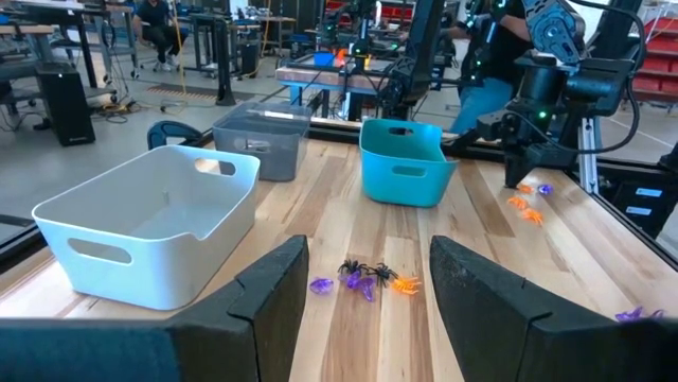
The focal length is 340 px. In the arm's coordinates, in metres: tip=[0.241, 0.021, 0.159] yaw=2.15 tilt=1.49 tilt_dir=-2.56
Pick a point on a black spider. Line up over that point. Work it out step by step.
Black spider: at (382, 272)
Spot straight below the gripper: below the picture
Gap right in the picture ≈ 0.044 m
Gap up in the picture ≈ 0.212 m
Picture right, in the arm's axes = (cos(yaw), sin(yaw)) = (cos(2.15), sin(2.15)) = (-0.547, 0.837)
Picture up, in the arm's axes = (-sin(yaw), cos(yaw)) = (-0.837, -0.547)
Move = gap right × picture right + gap up × picture up = 0.044 × (-0.547, 0.837) + 0.212 × (-0.837, -0.547) = (-0.202, -0.079) m
New position = tip + move = (0.241, 0.021) + (-0.202, -0.079) = (0.039, -0.058) m
Length of the move = √((-0.202)² + (-0.079)²) = 0.217 m
Lined up already (within 0.02 m)? 0.217 ≥ 0.02, so no
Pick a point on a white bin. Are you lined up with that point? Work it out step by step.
White bin: at (144, 228)
Spot straight below the gripper: below the picture
Gap right in the picture ≈ -0.237 m
Gap up in the picture ≈ 0.259 m
Picture right, in the arm's axes = (cos(yaw), sin(yaw)) = (cos(2.15), sin(2.15)) = (-0.547, 0.837)
Picture up, in the arm's axes = (-sin(yaw), cos(yaw)) = (-0.837, -0.547)
Move = gap right × picture right + gap up × picture up = -0.237 × (-0.547, 0.837) + 0.259 × (-0.837, -0.547) = (-0.087, -0.340) m
New position = tip + move = (0.241, 0.021) + (-0.087, -0.340) = (0.154, -0.319) m
Length of the move = √((-0.087)² + (-0.340)²) = 0.351 m
Lined up (within 0.02 m)? 0.351 ≥ 0.02, so no
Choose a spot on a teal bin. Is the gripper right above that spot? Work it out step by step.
Teal bin: at (408, 170)
Spot straight below the gripper: below the picture
Gap right in the picture ≈ 0.089 m
Gap up in the picture ≈ 0.366 m
Picture right, in the arm's axes = (cos(yaw), sin(yaw)) = (cos(2.15), sin(2.15)) = (-0.547, 0.837)
Picture up, in the arm's axes = (-sin(yaw), cos(yaw)) = (-0.837, -0.547)
Move = gap right × picture right + gap up × picture up = 0.089 × (-0.547, 0.837) + 0.366 × (-0.837, -0.547) = (-0.355, -0.126) m
New position = tip + move = (0.241, 0.021) + (-0.355, -0.126) = (-0.114, -0.105) m
Length of the move = √((-0.355)² + (-0.126)²) = 0.377 m
Lined up (within 0.02 m)? 0.377 ≥ 0.02, so no
